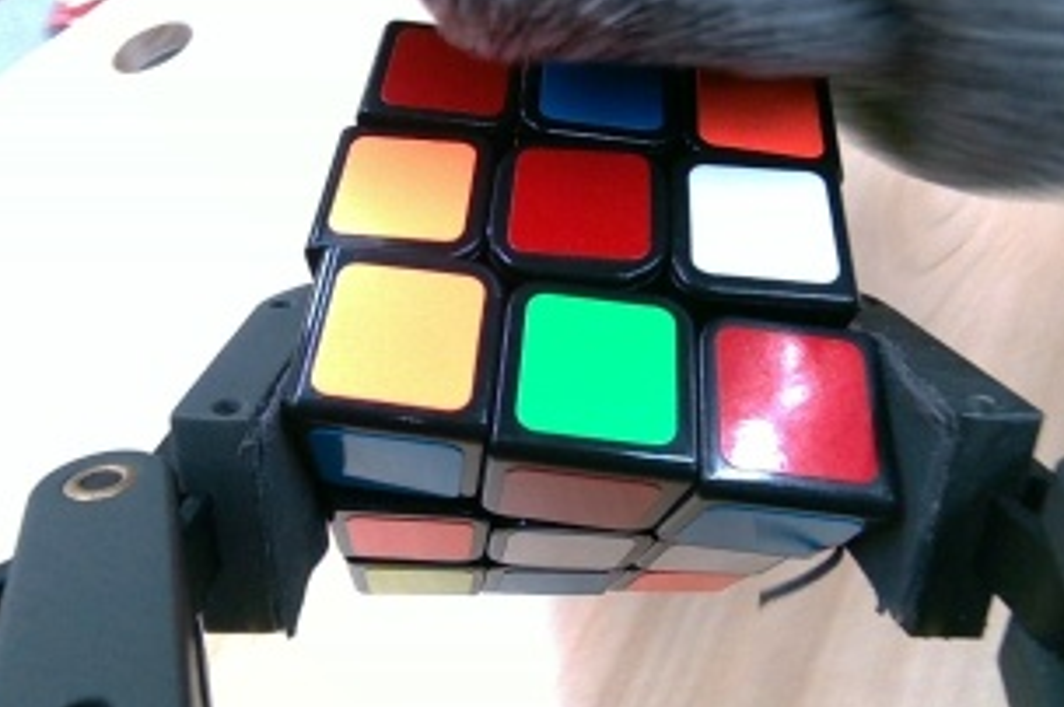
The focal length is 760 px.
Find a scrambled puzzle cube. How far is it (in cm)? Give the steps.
Pixel: (586, 337)
Endpoints: (313, 308), (852, 308)
Span in the image = 852 - 313 = 539 px
True span ≈ 5.7 cm
Depth = focal length · true span / span in the image = 760 · 5.7 / 539 = 8.0 cm
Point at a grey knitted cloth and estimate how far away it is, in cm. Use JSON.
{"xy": [862, 8], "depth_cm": 9.8}
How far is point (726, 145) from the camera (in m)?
0.091
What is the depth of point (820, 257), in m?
0.084
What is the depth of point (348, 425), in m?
0.074
